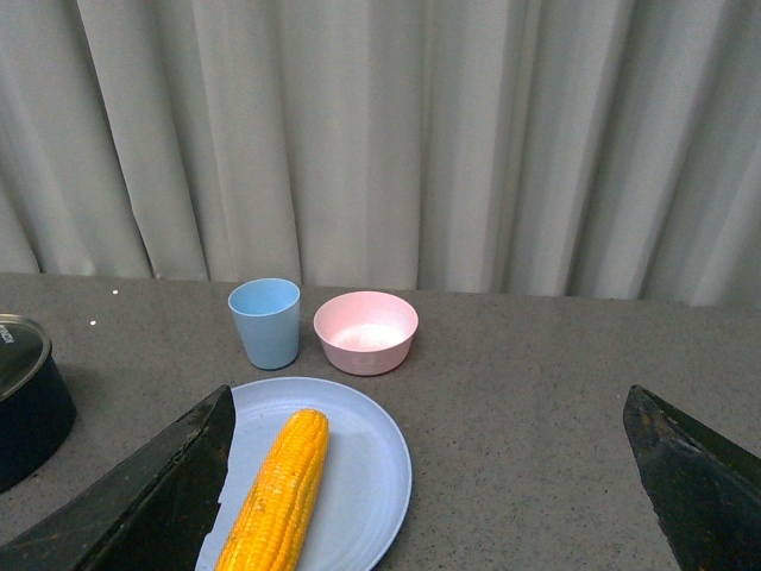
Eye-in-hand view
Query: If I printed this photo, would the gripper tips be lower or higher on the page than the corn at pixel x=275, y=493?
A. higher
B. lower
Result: A. higher
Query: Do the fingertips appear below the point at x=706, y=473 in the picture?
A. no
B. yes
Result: A. no
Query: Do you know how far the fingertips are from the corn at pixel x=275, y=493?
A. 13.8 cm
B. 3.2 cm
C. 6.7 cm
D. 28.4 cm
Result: D. 28.4 cm
